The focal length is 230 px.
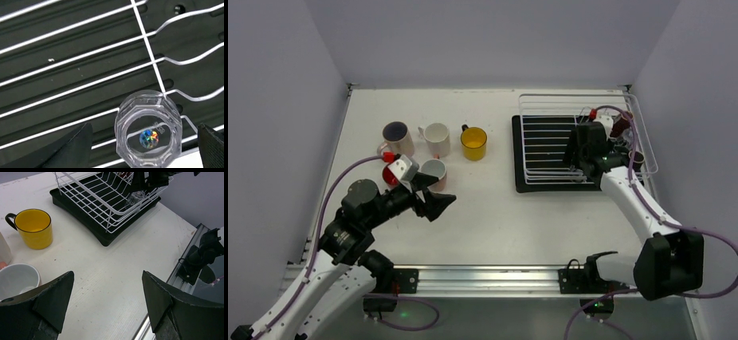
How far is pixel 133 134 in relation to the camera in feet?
0.528

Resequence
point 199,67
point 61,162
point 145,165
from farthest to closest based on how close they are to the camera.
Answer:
point 199,67 → point 145,165 → point 61,162

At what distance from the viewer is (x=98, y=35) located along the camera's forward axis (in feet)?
0.803

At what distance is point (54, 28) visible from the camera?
0.246 m

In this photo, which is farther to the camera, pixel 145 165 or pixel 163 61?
pixel 163 61

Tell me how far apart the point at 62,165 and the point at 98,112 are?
5.97 inches

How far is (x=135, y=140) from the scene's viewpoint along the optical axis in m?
0.161

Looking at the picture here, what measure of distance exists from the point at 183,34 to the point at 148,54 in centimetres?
4.5

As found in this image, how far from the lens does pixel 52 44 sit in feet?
0.814

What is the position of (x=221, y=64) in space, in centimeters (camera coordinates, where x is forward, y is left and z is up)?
(23.9, -11.9, 2.2)

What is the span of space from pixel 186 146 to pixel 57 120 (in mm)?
141

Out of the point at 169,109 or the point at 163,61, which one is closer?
the point at 169,109

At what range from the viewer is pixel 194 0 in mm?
251

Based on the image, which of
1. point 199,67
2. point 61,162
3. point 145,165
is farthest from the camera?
point 199,67

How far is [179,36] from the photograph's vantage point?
247 millimetres

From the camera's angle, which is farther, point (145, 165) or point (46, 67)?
point (46, 67)

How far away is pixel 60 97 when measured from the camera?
0.249m

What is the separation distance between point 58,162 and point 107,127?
156mm

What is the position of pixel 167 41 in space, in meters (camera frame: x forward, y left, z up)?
(0.247, -0.060, 0.046)

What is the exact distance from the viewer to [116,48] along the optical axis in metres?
0.244

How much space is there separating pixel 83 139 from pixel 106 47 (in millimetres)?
135

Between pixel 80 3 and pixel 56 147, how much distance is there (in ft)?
0.587

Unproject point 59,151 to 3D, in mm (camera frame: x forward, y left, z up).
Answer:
(96, 21, -27)
